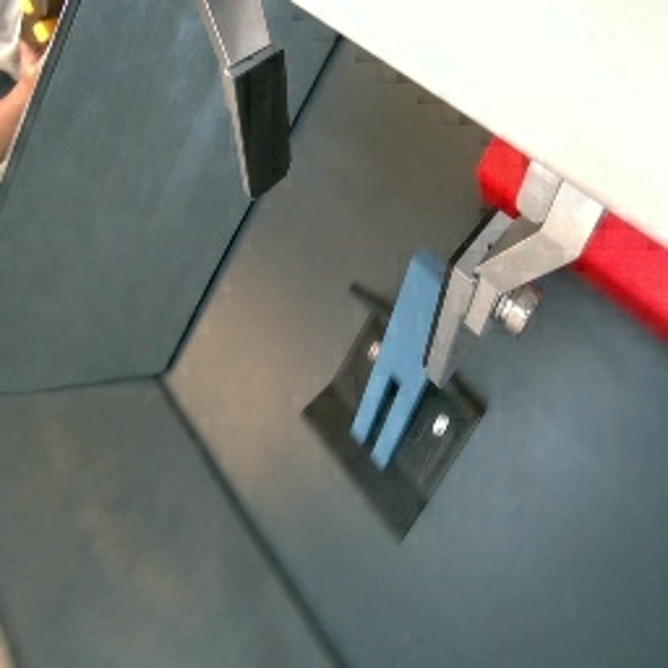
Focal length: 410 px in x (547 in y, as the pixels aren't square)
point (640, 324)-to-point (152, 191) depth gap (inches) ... 4.9
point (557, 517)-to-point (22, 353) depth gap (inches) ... 5.4
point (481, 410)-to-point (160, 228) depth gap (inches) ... 5.1
